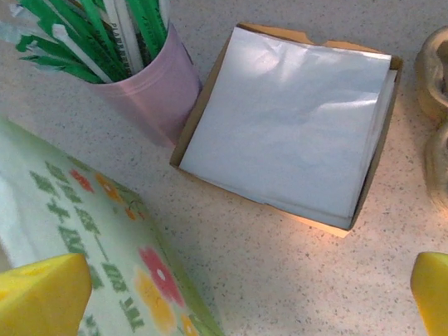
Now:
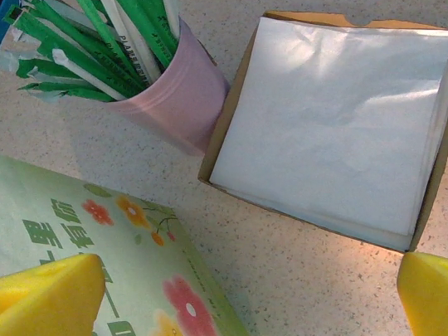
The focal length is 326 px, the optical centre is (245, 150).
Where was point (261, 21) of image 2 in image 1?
[235, 30]
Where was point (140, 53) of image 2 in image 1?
[127, 42]
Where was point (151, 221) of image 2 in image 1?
[123, 199]
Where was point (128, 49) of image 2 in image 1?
[116, 36]
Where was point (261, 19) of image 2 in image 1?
[235, 29]
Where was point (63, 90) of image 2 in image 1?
[59, 65]
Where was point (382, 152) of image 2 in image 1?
[330, 149]
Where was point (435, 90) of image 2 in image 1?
[374, 102]
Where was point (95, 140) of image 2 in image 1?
[63, 127]
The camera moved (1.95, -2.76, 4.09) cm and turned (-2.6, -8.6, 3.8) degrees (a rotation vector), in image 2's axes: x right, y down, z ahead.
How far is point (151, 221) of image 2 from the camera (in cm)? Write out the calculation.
In image 1: (123, 199)
Lens distortion: small
With the camera's turn undone = (123, 199) rotated by (2.6, 8.6, -3.8) degrees = (180, 188)
Shift in y = 188 - 221 = -33 px
Pixels from centre = 188 - 150 = 38 px
Depth = (focal length * move down - pixels from centre * move ahead) / shift = (326 * (-2.76) - 38 * 4.09) / (-33) = (-899.76 - 155.42) / (-33) = -1055.18 / (-33) = 32.0 cm
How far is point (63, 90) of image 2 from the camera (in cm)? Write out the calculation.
In image 1: (59, 65)
Lens distortion: small
With the camera's turn undone = (59, 65) rotated by (2.6, 8.6, -3.8) degrees = (112, 66)
Shift in x = 112 - 63 = 49 px
Pixels from centre = 112 - 245 = -133 px
Depth = (focal length * move right - pixels from centre * move ahead) / shift = (326 * 1.95 - (-133) * 4.09) / 49 = (635.7 - (-543.97)) / 49 = 1179.67 / 49 = 24.1 cm
